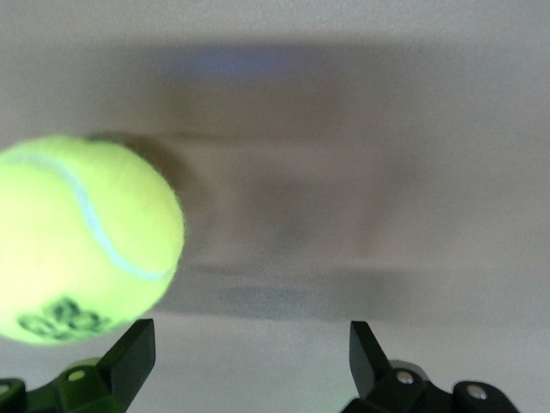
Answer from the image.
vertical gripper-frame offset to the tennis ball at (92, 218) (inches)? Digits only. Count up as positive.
2.5

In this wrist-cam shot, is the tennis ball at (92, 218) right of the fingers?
no

